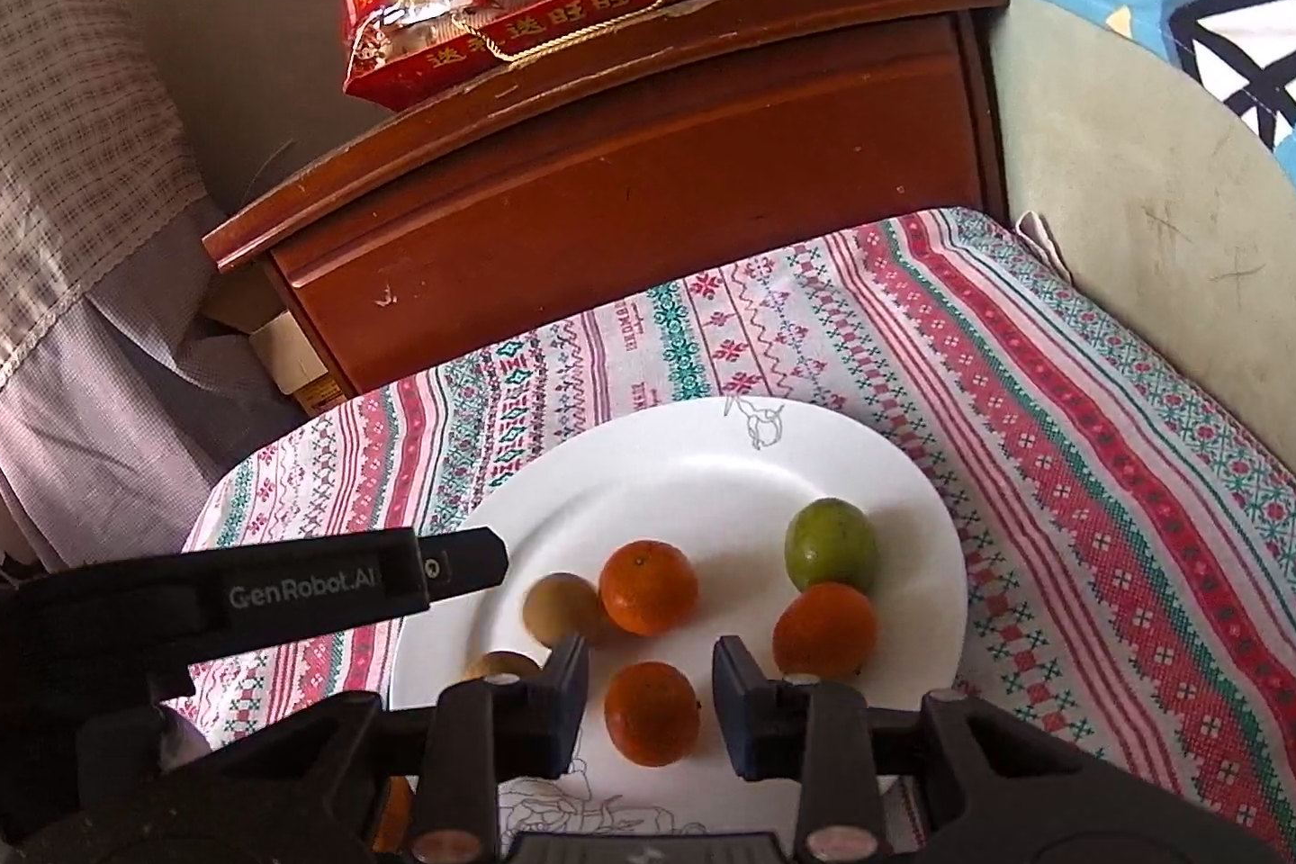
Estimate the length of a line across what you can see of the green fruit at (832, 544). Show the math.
Physical size ≈ 2.9 cm
Endpoints: (784, 543), (876, 546)
Apparent size = √((876 - 784)² + (546 - 543)²) = 92 px
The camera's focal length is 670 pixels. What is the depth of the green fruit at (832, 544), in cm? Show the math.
Depth = focal length · physical size / apparent size = 670 · 2.9 / 92 = 21.1 cm
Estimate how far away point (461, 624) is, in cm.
25.0
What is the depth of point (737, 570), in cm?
23.0
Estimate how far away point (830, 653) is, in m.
0.170
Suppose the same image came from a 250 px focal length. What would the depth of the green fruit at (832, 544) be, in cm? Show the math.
Depth = focal length · physical size / apparent size = 250 · 2.9 / 92 = 7.9 cm
